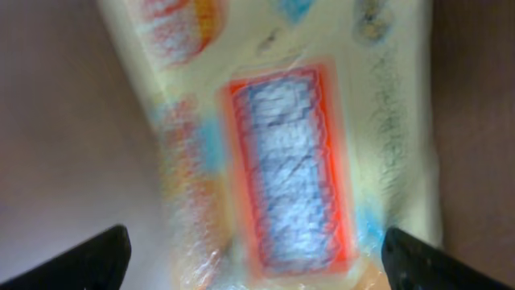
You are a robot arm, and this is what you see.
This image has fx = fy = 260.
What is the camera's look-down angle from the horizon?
75 degrees.
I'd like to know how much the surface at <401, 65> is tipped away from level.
0 degrees.
